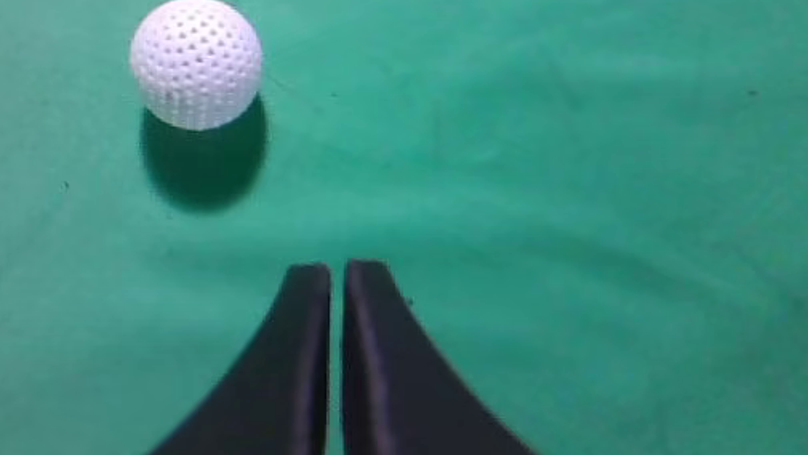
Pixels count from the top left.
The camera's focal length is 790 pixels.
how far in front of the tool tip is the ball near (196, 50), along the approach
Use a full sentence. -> The remaining forward travel before the fingers are even with the ball near (196, 50) is 0.113 meters.
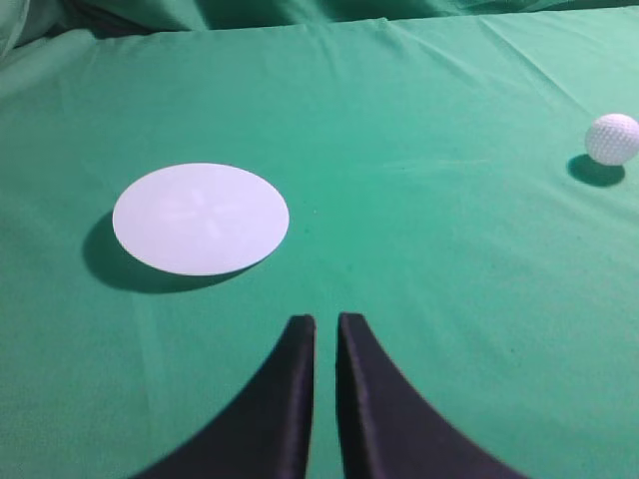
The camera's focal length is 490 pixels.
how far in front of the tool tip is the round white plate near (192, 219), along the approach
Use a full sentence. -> The remaining forward travel before the fingers are even with the round white plate near (192, 219) is 0.215 meters.
